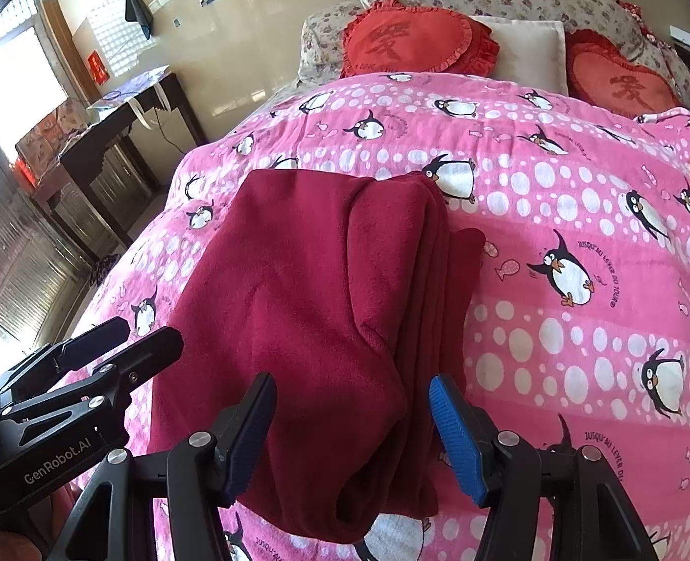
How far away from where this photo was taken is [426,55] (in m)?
0.521

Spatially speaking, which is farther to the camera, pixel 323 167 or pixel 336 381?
pixel 323 167

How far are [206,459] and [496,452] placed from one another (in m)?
0.079

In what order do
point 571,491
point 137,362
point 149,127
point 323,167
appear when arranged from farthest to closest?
point 149,127 → point 323,167 → point 137,362 → point 571,491

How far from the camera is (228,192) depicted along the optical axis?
0.363 m

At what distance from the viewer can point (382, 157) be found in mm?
280

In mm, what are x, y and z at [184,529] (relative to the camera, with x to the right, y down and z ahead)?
(-32, 48, 38)

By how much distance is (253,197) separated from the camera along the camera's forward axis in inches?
9.77

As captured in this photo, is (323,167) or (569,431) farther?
(323,167)

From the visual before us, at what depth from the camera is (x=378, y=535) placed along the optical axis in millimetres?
126

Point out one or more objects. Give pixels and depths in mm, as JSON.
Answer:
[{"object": "garment", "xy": [311, 328], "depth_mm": 151}]

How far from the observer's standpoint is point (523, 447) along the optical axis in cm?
6.4

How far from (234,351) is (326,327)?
57mm

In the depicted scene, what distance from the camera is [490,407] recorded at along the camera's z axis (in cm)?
15.4

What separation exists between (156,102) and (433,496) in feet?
5.978

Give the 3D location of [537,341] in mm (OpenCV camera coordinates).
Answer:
(126, 38, 166)

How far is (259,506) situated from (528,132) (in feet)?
1.184

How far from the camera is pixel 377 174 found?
280 millimetres
